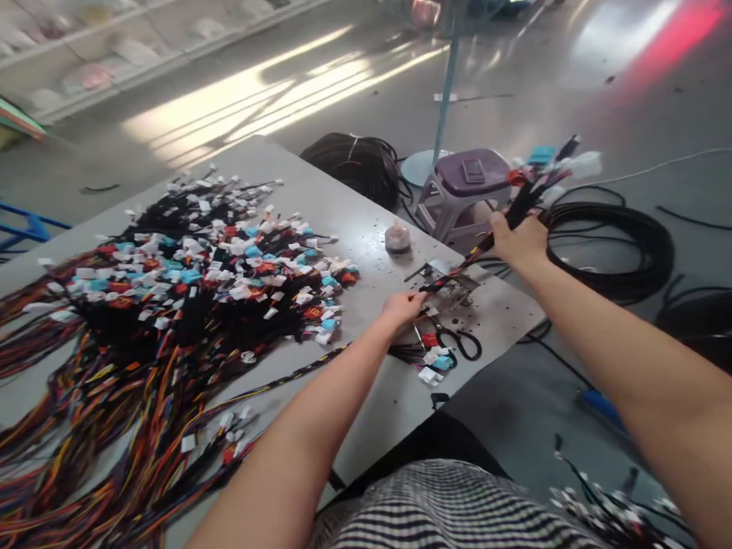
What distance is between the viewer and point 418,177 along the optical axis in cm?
152.4

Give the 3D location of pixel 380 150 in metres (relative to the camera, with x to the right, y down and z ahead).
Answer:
(0.084, -0.926, 1.363)

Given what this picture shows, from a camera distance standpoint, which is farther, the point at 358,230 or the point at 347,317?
the point at 358,230

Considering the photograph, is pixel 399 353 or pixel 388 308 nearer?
pixel 388 308

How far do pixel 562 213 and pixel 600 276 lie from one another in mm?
516

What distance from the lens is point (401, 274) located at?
1.941 ft

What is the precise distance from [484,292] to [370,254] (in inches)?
11.98

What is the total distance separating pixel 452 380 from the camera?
0.483 metres

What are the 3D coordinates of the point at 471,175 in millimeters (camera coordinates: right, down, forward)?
(444, -551, 995)

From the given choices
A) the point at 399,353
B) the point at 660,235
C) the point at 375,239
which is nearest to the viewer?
the point at 399,353

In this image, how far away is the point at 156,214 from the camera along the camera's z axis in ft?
2.302

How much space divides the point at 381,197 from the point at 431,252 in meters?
0.982

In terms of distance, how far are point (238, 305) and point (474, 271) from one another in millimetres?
542

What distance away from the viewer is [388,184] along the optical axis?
1366 mm

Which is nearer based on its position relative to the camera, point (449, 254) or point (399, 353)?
point (399, 353)

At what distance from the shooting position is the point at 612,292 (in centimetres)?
124.4

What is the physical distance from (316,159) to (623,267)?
6.674 ft

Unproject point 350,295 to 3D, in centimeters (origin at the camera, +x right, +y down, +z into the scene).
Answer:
(-3.8, 6.8, 59.8)

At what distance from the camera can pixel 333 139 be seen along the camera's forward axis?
1.491 m

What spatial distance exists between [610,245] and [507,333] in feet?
4.437

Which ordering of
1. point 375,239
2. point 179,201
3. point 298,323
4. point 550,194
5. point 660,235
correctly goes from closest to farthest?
1. point 550,194
2. point 298,323
3. point 375,239
4. point 179,201
5. point 660,235

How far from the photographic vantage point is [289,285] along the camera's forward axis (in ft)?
1.842

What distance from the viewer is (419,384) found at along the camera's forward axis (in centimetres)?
48.4
